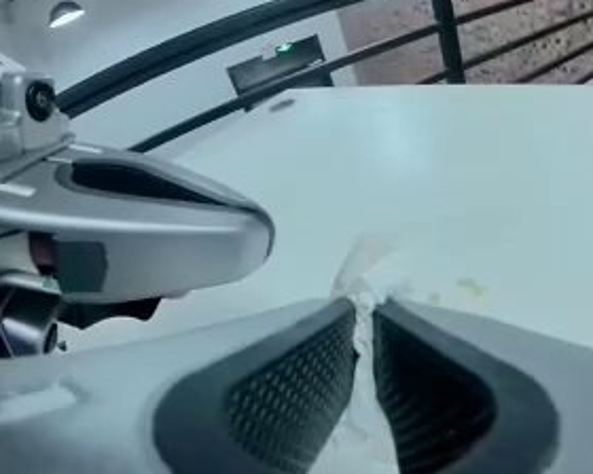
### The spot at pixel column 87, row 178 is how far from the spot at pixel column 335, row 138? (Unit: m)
Around 0.355 meters, point to point.

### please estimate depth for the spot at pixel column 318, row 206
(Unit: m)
0.348 meters or so.

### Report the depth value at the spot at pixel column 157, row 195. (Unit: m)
It's 0.155 meters away.

